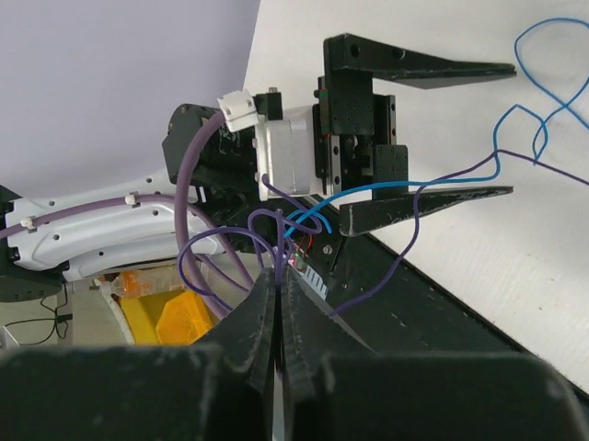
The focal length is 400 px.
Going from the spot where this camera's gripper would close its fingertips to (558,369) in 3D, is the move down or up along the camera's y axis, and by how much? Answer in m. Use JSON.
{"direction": "down", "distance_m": 0.112}

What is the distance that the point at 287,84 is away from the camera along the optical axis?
63.0 centimetres

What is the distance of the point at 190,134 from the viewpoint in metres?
0.289

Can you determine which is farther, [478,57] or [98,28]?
[98,28]

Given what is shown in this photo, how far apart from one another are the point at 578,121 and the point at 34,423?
401mm

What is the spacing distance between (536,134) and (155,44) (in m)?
0.580

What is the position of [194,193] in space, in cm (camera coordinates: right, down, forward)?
(-9.3, -2.5, 36.7)

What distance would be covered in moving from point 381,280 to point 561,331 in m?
0.197

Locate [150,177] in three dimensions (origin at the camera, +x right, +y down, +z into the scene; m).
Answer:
(-0.134, -0.040, 0.365)

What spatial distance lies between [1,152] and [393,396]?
31.05 inches

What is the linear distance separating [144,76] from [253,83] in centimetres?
18.7

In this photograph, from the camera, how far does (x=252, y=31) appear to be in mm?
728

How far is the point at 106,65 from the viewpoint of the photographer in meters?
0.635

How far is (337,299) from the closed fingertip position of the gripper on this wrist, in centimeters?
43.4

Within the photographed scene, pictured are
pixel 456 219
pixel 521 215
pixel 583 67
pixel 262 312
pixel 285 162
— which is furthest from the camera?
pixel 456 219

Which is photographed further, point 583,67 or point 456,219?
point 456,219

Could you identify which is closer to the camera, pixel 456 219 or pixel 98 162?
pixel 456 219

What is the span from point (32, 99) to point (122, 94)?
136mm

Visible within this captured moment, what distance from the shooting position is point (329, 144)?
258 millimetres

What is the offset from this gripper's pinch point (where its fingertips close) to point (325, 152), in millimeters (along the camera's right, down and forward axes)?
(25, -64, 113)

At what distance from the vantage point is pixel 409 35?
0.447 metres

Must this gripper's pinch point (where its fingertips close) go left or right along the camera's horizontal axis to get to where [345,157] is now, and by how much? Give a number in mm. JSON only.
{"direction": "right", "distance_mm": 40}

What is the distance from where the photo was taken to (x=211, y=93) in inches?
29.90

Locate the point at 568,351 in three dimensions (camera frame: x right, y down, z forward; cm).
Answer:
(23.5, 11.3, 34.4)

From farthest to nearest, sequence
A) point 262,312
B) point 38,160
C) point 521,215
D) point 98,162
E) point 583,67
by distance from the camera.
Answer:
point 98,162, point 38,160, point 521,215, point 583,67, point 262,312

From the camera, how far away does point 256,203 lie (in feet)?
1.224

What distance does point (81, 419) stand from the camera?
0.029m
